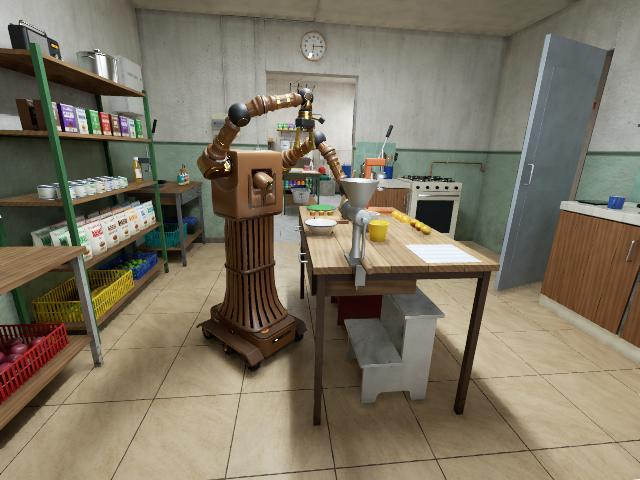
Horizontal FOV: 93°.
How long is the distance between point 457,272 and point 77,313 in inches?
87.67

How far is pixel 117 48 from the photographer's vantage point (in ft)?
9.37

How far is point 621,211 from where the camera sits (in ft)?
6.34

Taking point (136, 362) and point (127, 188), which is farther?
point (127, 188)

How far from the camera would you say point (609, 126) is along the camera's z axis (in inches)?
99.77

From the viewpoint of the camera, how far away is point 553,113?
2425mm

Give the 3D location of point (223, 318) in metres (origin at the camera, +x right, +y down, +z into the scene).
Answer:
(-0.584, 0.475, 1.828)

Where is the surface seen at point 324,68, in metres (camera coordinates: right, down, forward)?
(0.053, -2.020, 3.555)

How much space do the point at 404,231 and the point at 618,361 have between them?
1.60 m

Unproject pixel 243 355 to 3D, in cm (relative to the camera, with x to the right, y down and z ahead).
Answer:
(-41.9, 63.2, 165.2)

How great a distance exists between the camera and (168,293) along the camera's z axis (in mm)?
2575

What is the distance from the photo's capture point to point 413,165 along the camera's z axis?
157.46 inches

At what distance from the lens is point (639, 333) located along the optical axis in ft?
5.97

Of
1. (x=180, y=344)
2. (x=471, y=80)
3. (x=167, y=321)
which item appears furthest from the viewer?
(x=471, y=80)

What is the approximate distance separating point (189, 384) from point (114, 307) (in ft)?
2.97

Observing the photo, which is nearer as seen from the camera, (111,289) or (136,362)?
(136,362)

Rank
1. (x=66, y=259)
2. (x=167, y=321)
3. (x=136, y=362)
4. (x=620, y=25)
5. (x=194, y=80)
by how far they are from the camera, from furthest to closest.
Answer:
(x=194, y=80)
(x=620, y=25)
(x=167, y=321)
(x=136, y=362)
(x=66, y=259)

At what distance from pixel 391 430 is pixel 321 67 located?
3.63m

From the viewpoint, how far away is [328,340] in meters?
2.00

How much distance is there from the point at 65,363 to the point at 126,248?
1.78 meters

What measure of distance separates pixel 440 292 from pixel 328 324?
1178mm

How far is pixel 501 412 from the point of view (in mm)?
1471
